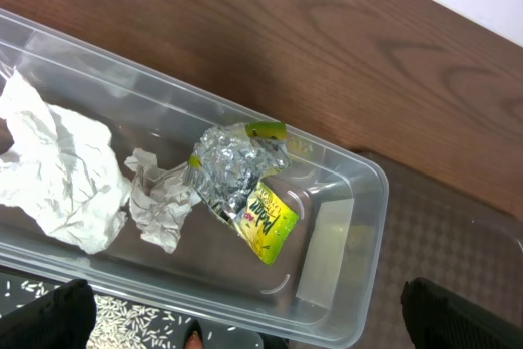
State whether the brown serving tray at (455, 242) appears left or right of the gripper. For the brown serving tray at (455, 242), it's right.
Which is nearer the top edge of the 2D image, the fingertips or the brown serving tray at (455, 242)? The brown serving tray at (455, 242) is closer to the top edge than the fingertips.
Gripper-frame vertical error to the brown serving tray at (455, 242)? It's 6.0 inches down.
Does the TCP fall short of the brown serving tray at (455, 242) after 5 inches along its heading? yes
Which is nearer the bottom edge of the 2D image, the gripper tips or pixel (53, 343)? Pixel (53, 343) is closer to the bottom edge than the gripper tips.
